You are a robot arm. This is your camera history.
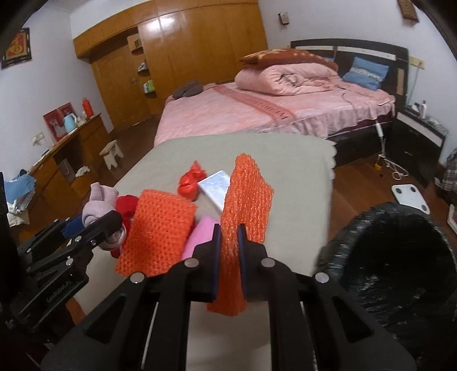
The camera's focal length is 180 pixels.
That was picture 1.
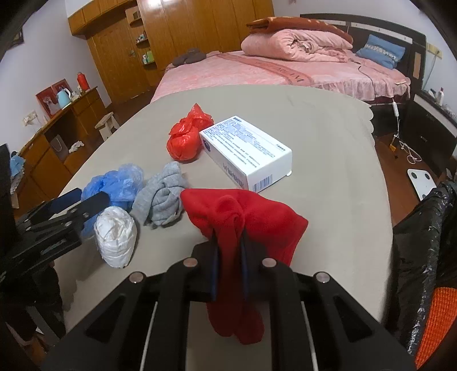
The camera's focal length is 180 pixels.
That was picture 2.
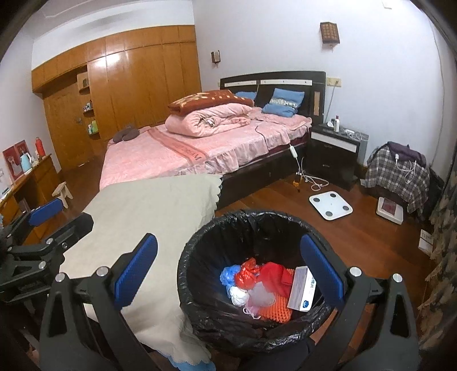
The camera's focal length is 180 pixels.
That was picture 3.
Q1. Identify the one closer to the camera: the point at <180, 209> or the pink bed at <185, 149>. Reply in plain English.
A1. Closer: the point at <180, 209>

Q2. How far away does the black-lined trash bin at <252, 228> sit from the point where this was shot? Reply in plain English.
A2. Estimated at 44.0 cm.

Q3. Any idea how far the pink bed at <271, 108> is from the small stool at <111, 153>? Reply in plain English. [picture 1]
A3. About 186.2 cm.

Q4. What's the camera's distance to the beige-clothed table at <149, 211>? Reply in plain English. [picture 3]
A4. 53.7 cm or so.

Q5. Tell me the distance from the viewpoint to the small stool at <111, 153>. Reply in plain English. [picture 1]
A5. The depth is 173.7 cm.

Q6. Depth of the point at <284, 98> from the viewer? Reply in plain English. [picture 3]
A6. It's about 166.2 cm away.

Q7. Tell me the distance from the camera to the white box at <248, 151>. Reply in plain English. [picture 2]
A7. It's 16.7 cm away.

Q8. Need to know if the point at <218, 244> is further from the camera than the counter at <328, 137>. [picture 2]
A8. no

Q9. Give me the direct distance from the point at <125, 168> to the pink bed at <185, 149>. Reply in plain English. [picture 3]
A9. Around 44.9 cm.

